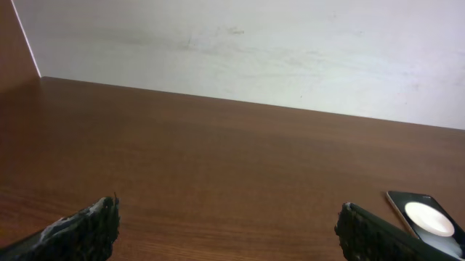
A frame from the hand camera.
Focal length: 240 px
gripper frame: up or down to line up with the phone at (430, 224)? Down.
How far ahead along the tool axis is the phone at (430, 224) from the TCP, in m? 0.16 metres.
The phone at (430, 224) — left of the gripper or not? No.
